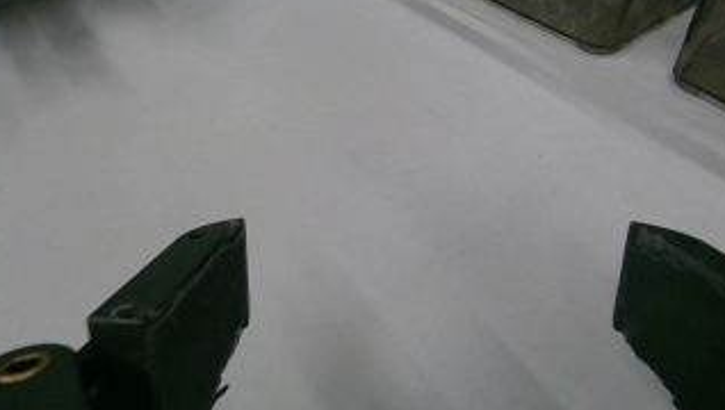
Say whether point (226, 7) sits closer to the lens than point (336, 242) does. Return JSON.
Answer:
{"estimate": false}
Which is more close to camera, point (3, 51) or point (571, 263)? Return JSON.
Answer:
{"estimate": "point (571, 263)"}
Tell me the distance between the camera and point (304, 272). (Unit: cm) Return JSON.
Answer:
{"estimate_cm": 15.4}
